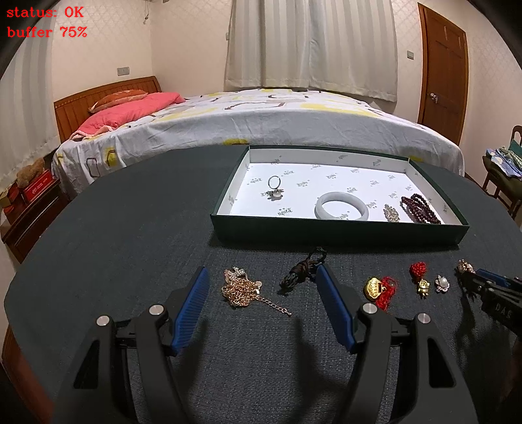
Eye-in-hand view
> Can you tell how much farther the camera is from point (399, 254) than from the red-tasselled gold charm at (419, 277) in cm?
3.4
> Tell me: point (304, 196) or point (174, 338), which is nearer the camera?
point (174, 338)
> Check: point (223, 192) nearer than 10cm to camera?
no
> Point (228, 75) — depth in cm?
152.5
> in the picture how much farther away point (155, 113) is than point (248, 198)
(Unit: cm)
67.6
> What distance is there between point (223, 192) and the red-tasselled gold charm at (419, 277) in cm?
23.8
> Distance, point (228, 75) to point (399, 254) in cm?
200.8
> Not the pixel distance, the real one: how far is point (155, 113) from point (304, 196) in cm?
114.2
